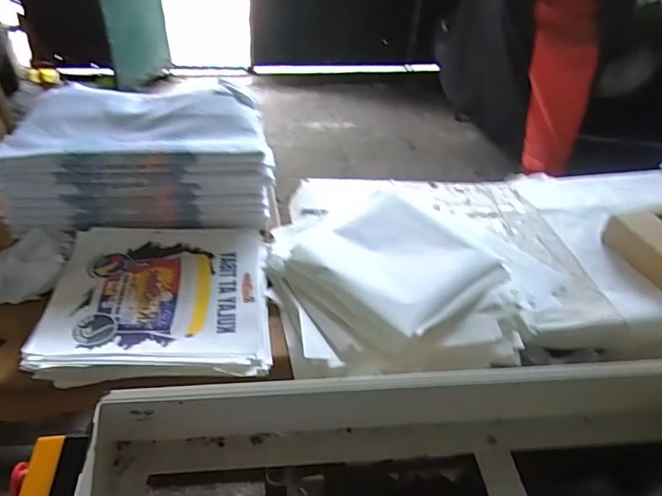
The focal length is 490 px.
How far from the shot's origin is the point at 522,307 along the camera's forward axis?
3.197 ft

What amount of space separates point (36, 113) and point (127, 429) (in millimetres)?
794

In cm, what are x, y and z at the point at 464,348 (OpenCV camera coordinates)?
(23.6, 17.9, 88.0)

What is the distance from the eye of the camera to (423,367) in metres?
0.857

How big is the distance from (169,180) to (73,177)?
0.647 feet

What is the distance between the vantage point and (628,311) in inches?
47.64

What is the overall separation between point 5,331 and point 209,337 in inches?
14.97

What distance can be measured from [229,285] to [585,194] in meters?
1.111

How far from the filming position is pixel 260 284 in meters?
0.965

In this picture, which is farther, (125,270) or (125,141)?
(125,141)

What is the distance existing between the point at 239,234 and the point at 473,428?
24.13 inches

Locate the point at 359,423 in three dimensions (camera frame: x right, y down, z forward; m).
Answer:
(0.046, 0.290, 0.807)

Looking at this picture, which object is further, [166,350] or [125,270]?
[125,270]

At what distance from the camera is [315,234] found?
1.106 m

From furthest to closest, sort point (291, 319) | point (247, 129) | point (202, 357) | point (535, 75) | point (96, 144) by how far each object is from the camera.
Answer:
point (535, 75) > point (247, 129) > point (96, 144) > point (291, 319) > point (202, 357)

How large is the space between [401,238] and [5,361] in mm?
771

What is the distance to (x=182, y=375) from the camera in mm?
792

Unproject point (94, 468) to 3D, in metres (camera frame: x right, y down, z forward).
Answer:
(-0.283, 0.264, 0.571)

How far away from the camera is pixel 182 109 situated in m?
1.152

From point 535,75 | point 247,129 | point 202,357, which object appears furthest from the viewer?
point 535,75

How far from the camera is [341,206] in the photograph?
1246 mm

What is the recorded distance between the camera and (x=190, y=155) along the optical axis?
1031 millimetres

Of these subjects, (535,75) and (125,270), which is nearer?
(125,270)
